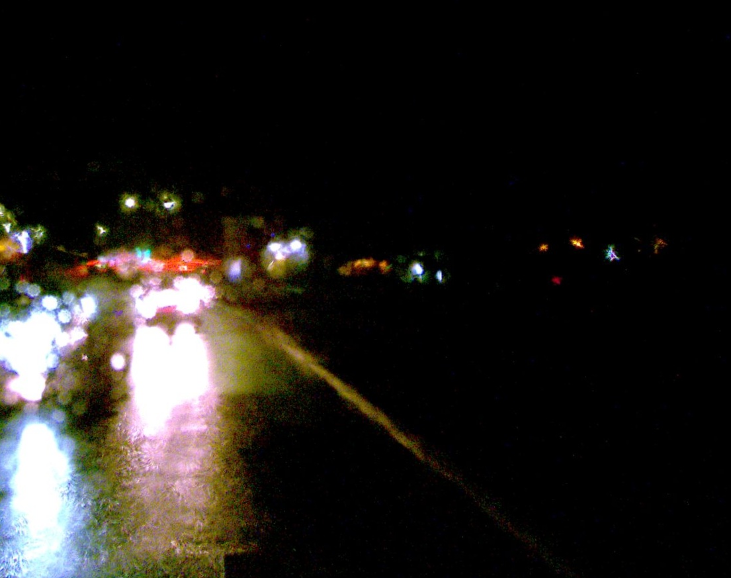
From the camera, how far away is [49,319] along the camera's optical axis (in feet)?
27.7

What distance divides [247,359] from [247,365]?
0.79 metres

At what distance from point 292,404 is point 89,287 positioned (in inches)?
1096

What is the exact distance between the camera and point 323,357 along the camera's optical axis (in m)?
10.9

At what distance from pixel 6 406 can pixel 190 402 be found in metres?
2.50

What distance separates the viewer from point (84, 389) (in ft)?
27.7

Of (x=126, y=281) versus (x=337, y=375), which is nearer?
(x=337, y=375)

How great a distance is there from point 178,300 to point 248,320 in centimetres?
251

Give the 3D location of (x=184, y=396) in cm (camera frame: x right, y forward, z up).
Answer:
(-254, 818, -152)

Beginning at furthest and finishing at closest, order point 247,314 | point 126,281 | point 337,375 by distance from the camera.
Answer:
point 126,281 → point 247,314 → point 337,375

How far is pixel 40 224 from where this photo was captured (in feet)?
218

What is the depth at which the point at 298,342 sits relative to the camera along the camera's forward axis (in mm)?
12942

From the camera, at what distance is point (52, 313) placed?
9.15 meters

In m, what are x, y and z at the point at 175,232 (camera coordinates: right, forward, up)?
(-22.16, 67.72, 6.67)

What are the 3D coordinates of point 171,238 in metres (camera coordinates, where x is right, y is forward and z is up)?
(-22.04, 65.92, 5.86)

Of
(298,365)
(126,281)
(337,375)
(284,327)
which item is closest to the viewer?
(337,375)

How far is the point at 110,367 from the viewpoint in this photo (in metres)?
10.6

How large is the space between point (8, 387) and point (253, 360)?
4.84 m

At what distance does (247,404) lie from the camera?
7.69m

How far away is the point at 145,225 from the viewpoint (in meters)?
73.3

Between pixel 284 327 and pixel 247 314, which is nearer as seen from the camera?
pixel 284 327

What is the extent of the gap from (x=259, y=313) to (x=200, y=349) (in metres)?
8.50
